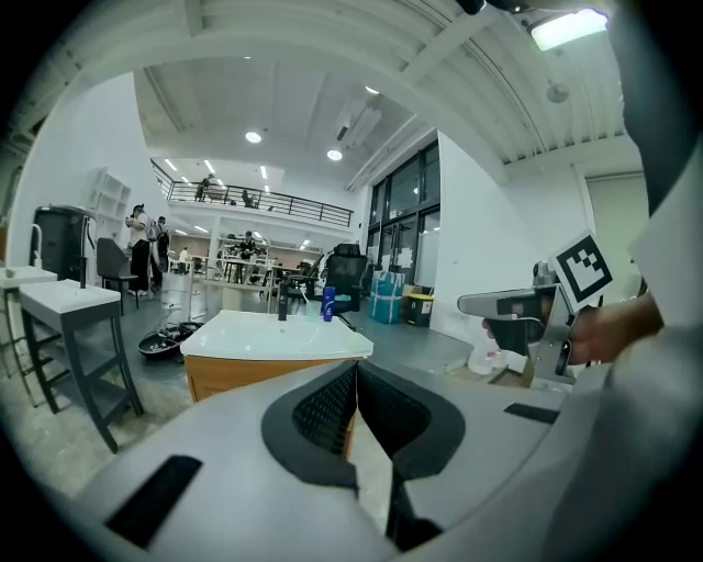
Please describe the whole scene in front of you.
I'm in a large, bright indoor space with white walls, a high ceiling and an upper level behind a dark railing. Ahead of my black-tipped gripper is a wooden unit with a white top, with furniture and people farther back. On the right, a hand is near another gripper-like device bearing a black-and-white square marker.
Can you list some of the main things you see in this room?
White-topped vanities, bottles, chairs, people, a balcony railing, windows, ceiling lights.
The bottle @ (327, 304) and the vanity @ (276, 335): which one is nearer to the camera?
Closer: the vanity
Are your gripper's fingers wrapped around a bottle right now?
No, there is nothing between my gripper's fingers.
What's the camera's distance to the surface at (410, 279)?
The depth is 3.84 m.
